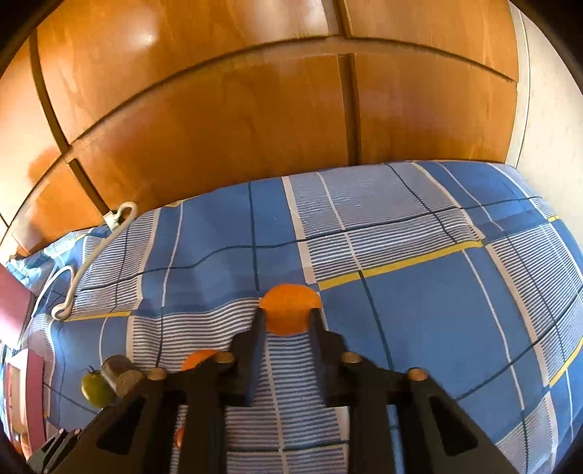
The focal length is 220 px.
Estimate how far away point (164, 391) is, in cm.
6.1
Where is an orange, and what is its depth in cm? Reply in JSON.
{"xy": [288, 303], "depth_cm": 12.3}
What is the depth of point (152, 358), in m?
0.14
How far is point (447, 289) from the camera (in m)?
0.13
